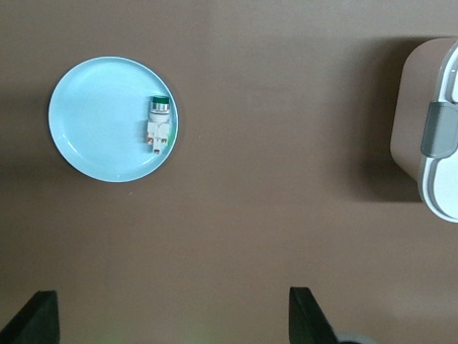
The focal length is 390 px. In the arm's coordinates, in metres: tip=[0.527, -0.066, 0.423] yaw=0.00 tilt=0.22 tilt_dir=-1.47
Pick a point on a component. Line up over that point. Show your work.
Component: pixel (159, 119)
Where the gripper would land: (186, 102)
Error right in the picture ≈ -0.038 m
Error up in the picture ≈ -0.018 m
Picture right, in the arm's axes = (cos(yaw), sin(yaw)) = (cos(0.00), sin(0.00)) = (1.000, 0.000)
Picture up, in the arm's axes = (-sin(yaw), cos(yaw)) = (0.000, 1.000)
Move = error right × picture right + error up × picture up = -0.038 × (1.000, 0.000) + (-0.018) × (0.000, 1.000) = (-0.038, -0.018) m
Goal = tip + move = (0.527, -0.066) + (-0.038, -0.018) = (0.489, -0.084) m
Distance to move = √((-0.038)² + (-0.018)²) = 0.042 m
Lined up before the move (within 0.02 m)? 0.042 ≥ 0.02, so no
